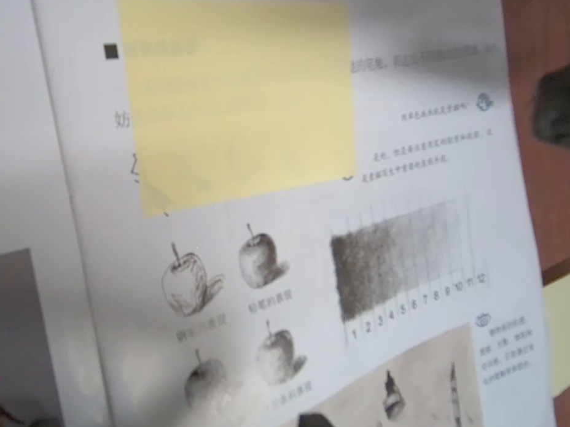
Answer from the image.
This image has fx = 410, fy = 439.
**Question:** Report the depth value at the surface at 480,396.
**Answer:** roughly 192 mm

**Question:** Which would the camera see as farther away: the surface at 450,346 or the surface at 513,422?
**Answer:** the surface at 513,422

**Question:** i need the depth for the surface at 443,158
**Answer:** roughly 169 mm

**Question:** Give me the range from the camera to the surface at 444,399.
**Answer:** roughly 177 mm

